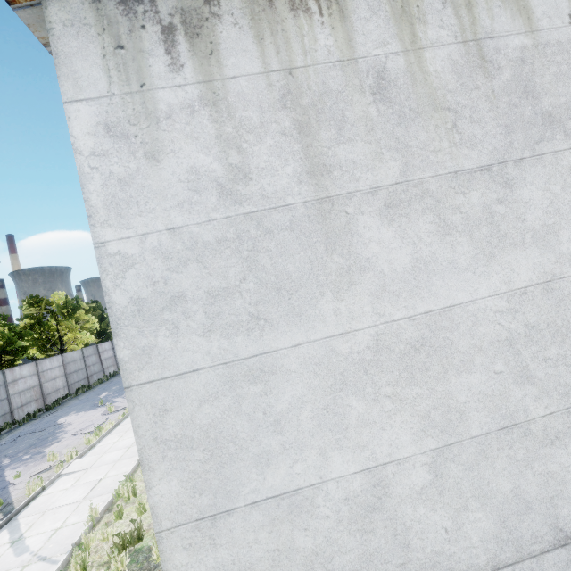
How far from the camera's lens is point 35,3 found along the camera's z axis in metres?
2.95

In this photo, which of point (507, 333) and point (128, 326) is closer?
point (128, 326)

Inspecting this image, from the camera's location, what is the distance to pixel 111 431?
531 inches

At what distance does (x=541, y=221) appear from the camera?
310 centimetres

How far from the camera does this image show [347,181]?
9.59 ft

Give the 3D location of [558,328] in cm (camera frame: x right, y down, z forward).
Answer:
(291, 46, 305)

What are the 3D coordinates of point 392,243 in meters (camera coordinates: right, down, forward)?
(1.10, -0.44, 2.93)

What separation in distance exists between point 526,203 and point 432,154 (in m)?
1.17

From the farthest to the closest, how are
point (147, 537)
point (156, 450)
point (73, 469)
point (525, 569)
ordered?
point (73, 469), point (147, 537), point (525, 569), point (156, 450)

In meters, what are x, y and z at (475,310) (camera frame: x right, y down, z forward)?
(1.99, 0.27, 2.98)

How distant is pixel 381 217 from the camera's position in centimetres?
294

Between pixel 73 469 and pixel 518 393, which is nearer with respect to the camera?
pixel 518 393

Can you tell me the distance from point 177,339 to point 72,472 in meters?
11.6

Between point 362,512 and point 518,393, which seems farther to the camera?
point 518,393

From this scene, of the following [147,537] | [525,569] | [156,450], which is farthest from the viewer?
[147,537]

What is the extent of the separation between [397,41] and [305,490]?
15.4ft

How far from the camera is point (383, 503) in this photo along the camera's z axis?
9.16ft

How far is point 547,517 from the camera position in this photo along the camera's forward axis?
2.94 meters

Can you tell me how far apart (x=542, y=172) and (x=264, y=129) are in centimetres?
305

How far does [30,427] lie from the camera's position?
17547 mm

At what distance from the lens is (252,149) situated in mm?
2852

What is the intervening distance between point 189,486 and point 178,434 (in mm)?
483

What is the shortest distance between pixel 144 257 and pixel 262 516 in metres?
2.68
